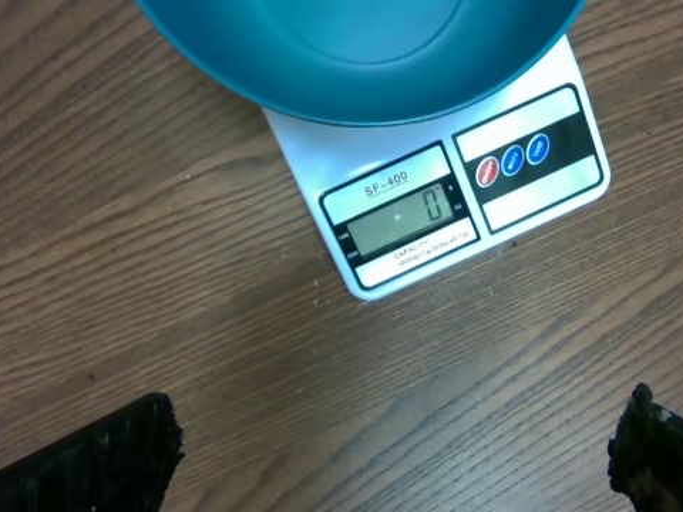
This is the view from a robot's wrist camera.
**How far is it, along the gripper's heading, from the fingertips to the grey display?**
0.151 metres.

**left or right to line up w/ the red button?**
Right.

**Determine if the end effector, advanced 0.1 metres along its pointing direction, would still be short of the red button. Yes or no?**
Yes.

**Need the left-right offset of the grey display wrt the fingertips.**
Right: 0.008 metres.

